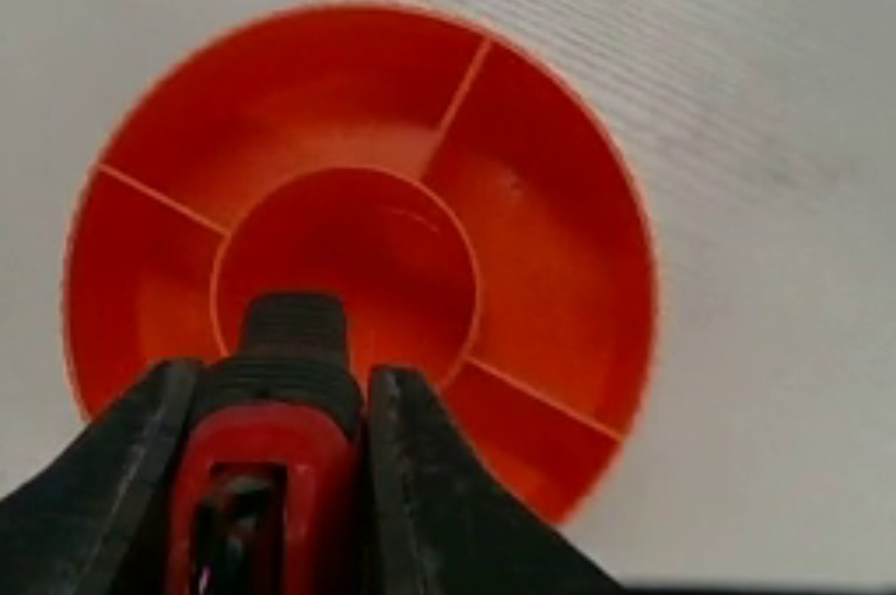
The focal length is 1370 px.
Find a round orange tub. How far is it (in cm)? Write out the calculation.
Position in the image: (572, 166)
Edge pixels: (93, 175), (656, 302)
Apparent size = √((656 − 93)² + (302 − 175)²) = 577 px
Real size ≈ 14.4 cm
Depth = focal length × real size ÷ apparent size = 1370 × 14.4 ÷ 577 = 34.2 cm
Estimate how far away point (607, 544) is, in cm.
41.6
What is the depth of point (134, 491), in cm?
10.4
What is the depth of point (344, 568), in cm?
10.8
